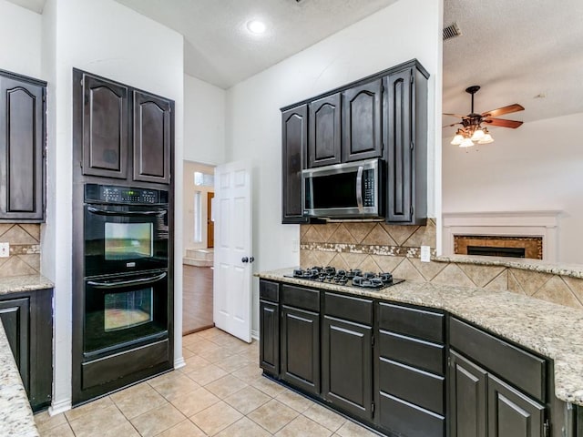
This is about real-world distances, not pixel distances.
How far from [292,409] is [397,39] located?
323 centimetres

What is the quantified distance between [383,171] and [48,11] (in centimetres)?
315

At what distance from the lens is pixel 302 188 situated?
2.98 metres

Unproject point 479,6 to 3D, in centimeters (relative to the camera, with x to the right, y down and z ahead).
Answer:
(166, -187, 277)

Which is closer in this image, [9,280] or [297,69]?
[9,280]

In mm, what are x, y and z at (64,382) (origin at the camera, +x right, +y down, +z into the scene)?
(-1767, 1278, 2443)

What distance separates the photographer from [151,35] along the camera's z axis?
10.0 ft

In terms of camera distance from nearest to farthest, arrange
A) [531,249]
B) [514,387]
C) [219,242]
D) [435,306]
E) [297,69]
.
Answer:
[514,387]
[435,306]
[297,69]
[219,242]
[531,249]

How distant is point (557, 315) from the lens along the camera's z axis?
165 centimetres

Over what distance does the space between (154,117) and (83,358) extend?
6.92ft

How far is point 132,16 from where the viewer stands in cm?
293

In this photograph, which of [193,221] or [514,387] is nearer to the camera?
[514,387]

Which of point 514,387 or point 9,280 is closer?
point 514,387

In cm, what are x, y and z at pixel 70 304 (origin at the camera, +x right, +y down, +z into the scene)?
(-174, 68, 248)

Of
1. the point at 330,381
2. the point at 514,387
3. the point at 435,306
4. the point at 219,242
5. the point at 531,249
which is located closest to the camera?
the point at 514,387

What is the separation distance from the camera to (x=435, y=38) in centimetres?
256

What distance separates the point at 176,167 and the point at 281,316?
178cm

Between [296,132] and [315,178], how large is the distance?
578mm

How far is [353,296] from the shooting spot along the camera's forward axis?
227cm

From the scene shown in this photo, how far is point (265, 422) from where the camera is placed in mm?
2299

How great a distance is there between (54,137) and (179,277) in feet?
5.23

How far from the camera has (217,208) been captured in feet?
14.1

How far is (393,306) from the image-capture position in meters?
2.08
